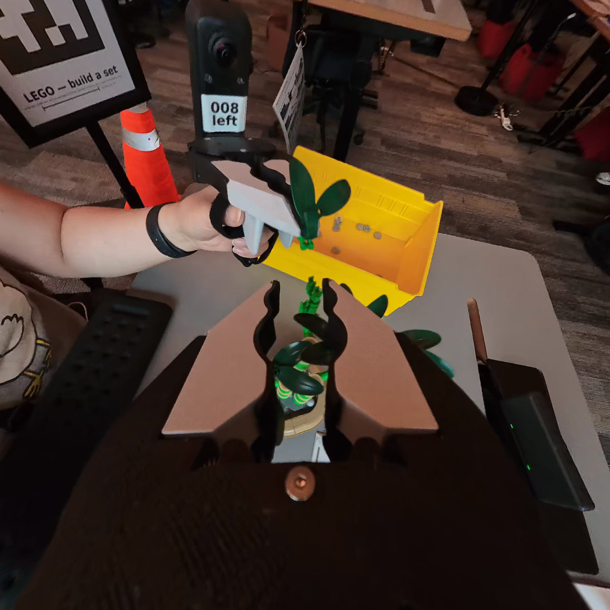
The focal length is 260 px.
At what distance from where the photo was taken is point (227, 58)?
0.192 m

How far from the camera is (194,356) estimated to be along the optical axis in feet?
0.279

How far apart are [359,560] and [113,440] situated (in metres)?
0.059

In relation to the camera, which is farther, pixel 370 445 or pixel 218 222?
pixel 218 222

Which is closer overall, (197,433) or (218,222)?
(197,433)

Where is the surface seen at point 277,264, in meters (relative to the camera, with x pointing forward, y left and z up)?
(0.444, 0.048, 0.070)

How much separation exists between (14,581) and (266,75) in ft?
9.743

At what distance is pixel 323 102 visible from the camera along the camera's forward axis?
169.4cm

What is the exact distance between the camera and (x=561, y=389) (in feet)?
1.378

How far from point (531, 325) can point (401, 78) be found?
308.6cm

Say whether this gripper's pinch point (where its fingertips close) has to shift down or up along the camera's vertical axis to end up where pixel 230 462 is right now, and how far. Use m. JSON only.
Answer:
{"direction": "down", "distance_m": 0.048}

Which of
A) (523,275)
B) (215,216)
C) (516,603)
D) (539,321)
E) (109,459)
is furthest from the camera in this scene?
(523,275)

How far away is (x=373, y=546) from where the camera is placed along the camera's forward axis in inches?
1.67

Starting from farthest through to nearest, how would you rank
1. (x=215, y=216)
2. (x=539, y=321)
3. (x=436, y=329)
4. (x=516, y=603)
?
(x=539, y=321) > (x=436, y=329) > (x=215, y=216) > (x=516, y=603)

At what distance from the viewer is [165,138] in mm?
1669

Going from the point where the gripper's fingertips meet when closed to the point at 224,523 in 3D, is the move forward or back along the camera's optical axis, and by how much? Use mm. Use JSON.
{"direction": "back", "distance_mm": 108}

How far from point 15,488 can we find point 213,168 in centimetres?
38.3

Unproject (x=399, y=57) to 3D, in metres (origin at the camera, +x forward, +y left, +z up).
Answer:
(2.750, -1.019, 2.664)

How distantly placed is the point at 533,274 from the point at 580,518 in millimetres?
411

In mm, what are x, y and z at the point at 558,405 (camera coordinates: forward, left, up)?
(407, -403, -159)

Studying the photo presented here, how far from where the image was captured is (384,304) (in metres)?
0.195

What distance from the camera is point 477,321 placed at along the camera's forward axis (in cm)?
46.2

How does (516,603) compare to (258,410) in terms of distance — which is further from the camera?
(258,410)

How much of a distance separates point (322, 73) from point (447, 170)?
3.643ft

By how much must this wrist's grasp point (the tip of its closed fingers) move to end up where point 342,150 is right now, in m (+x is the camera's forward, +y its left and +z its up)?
(1.355, -0.220, 0.899)

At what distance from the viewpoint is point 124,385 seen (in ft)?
1.068

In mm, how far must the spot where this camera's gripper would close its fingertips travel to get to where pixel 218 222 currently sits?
104
